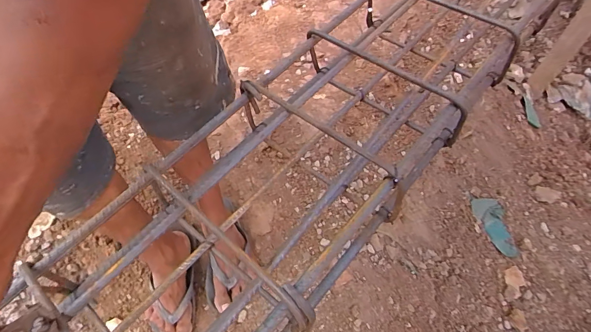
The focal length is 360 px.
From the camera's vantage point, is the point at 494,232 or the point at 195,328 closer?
the point at 195,328

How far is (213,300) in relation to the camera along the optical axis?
0.738 meters

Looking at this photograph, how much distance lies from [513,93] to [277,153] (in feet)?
2.813

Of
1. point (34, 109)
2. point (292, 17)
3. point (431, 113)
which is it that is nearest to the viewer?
point (34, 109)

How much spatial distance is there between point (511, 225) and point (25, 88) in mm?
1172

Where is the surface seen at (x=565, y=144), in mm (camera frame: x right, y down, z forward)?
(910, -72, 1199)

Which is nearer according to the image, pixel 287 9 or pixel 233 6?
pixel 287 9

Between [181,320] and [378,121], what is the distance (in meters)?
0.671

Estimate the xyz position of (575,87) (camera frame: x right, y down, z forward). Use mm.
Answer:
(976, -274, 1241)

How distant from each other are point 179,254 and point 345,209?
384 mm

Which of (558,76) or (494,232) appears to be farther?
(558,76)

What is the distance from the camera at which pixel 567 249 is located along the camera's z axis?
3.329 ft

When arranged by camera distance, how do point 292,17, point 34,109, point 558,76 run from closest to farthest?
point 34,109, point 292,17, point 558,76

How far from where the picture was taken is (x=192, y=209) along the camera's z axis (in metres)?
0.357

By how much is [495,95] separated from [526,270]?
1.767 feet

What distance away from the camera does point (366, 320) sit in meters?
0.751

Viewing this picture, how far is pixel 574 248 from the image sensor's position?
3.342ft

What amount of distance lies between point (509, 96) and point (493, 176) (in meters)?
0.294

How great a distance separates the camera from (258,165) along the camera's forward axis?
0.865m

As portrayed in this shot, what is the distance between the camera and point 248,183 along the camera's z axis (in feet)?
2.797

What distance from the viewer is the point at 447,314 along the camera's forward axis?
0.867 m

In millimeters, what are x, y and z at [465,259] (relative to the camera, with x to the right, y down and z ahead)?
(460, 251, 961)

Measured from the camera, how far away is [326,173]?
2.925 feet
